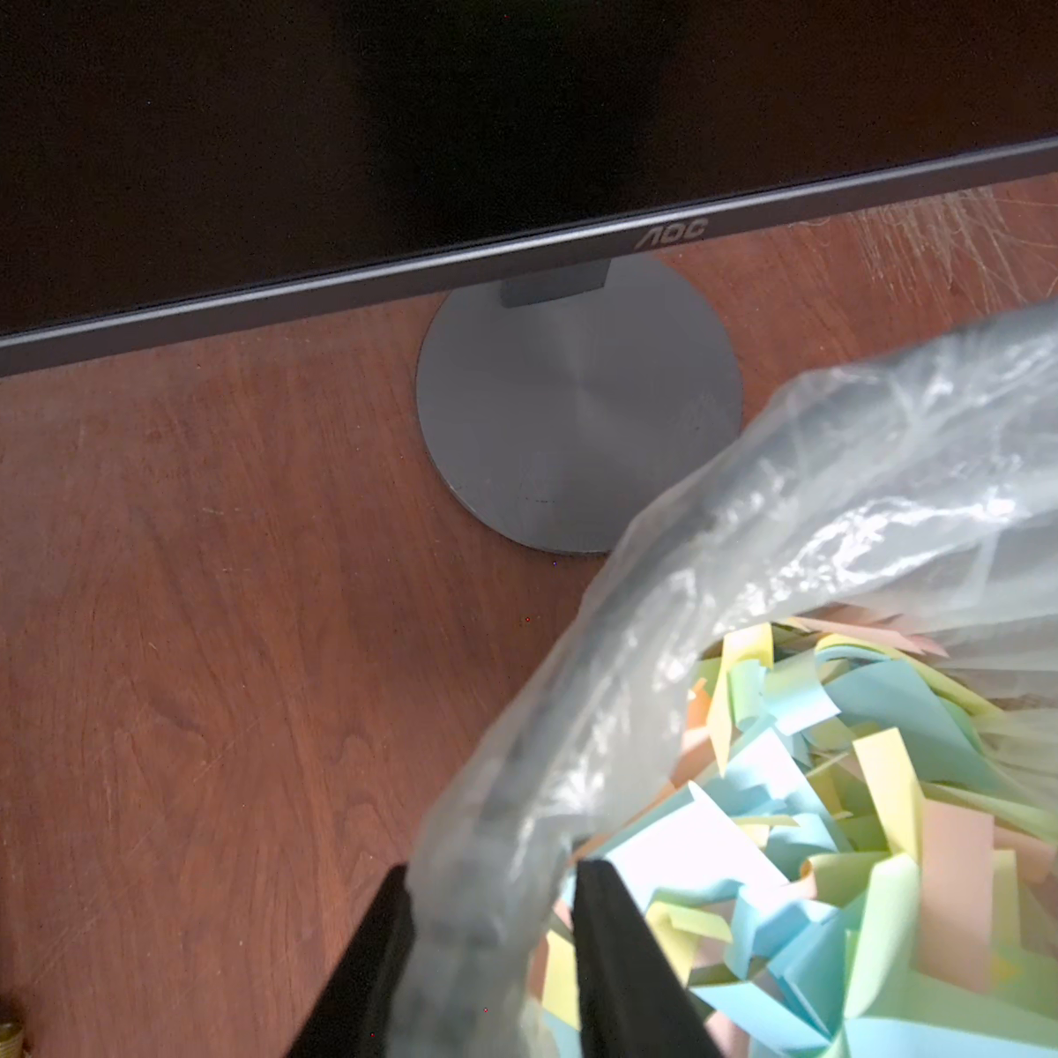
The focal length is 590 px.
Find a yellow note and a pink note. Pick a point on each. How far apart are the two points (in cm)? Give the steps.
Yellow note: at (881, 751), depth ≈ 17.3 cm
Pink note: at (957, 865), depth ≈ 16.8 cm
Offset across the image ≈ 3.4 cm
Depth offset = 17.3 - 16.8 = 0.5 cm
Straight-line distance = √(offset across the image² + depth offset²) = √(3.4² + 0.5²) = 3.4 cm
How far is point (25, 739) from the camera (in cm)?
30.9
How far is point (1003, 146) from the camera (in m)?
0.18
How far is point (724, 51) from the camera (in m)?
0.14
